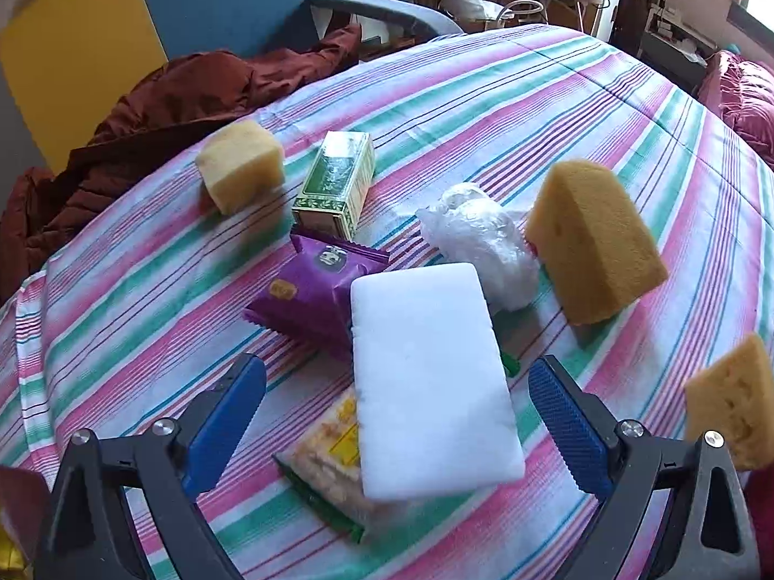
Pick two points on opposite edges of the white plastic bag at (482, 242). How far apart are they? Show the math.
Real span ~ 7.1 cm
Endpoints: (439, 200), (535, 294)
Apparent span = sqrt((535 - 439)**2 + (294 - 200)**2) = 134 px
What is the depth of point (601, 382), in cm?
14.5
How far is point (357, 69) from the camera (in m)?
0.323
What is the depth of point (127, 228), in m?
0.215
